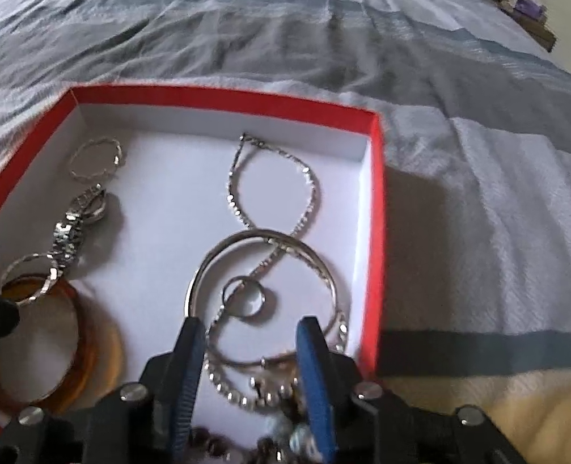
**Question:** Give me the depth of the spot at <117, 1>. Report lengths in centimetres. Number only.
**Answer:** 38.5

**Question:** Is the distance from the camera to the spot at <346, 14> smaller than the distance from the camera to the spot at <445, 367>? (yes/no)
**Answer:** No

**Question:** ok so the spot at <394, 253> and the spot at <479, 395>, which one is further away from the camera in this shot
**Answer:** spot at <394, 253>

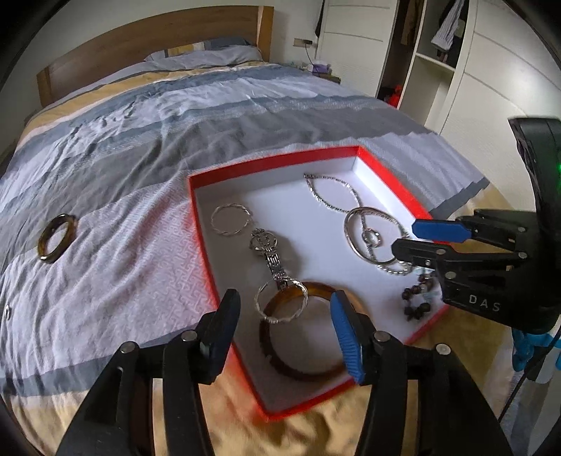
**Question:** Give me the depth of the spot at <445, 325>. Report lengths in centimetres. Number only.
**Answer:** 15.2

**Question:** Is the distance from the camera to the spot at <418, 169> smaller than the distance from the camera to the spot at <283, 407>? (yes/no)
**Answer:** No

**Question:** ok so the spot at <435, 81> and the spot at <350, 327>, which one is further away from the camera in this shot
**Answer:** spot at <435, 81>

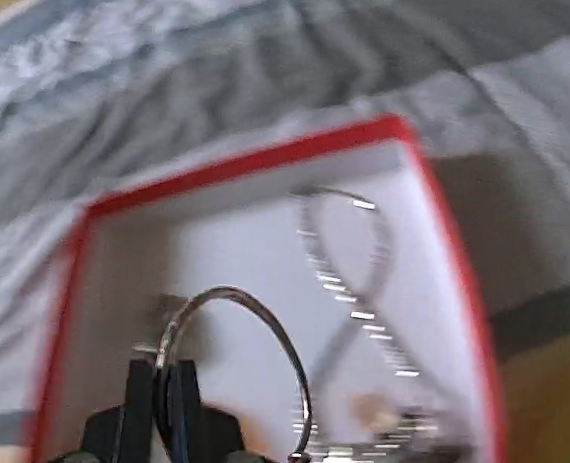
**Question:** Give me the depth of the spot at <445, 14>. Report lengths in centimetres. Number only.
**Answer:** 37.7

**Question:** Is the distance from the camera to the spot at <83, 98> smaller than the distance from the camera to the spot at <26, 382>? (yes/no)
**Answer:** No

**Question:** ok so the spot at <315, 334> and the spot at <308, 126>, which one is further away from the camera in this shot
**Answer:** spot at <308, 126>

